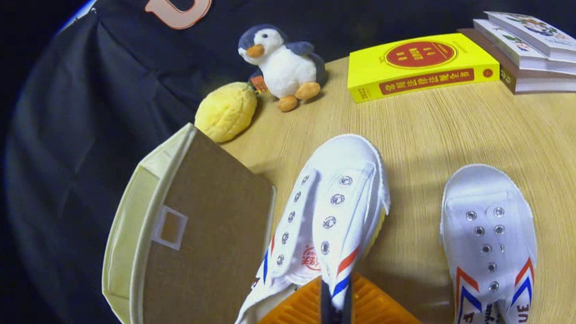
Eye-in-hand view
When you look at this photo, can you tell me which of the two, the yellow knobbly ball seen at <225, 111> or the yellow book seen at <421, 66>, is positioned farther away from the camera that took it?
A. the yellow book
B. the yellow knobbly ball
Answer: B
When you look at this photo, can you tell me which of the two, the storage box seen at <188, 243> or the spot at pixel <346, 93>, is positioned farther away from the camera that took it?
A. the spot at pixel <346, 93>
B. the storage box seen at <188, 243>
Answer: A
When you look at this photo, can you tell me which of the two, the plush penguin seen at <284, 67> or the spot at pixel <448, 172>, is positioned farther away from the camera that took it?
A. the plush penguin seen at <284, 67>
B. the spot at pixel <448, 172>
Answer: A
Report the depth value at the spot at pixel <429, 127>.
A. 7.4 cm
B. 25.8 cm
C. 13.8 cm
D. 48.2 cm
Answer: B
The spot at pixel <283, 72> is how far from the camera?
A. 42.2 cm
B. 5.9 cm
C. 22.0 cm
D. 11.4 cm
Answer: A
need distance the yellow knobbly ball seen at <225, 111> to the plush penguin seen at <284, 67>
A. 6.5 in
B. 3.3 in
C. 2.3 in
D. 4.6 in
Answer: A
